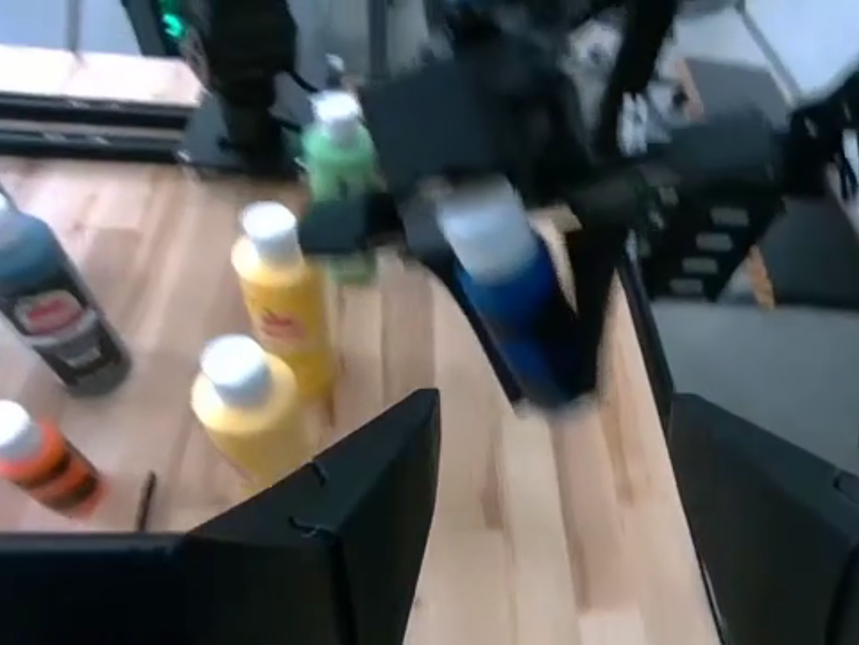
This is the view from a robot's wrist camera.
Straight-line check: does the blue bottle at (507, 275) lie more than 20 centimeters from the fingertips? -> Nope.
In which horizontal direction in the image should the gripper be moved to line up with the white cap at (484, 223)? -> Left.
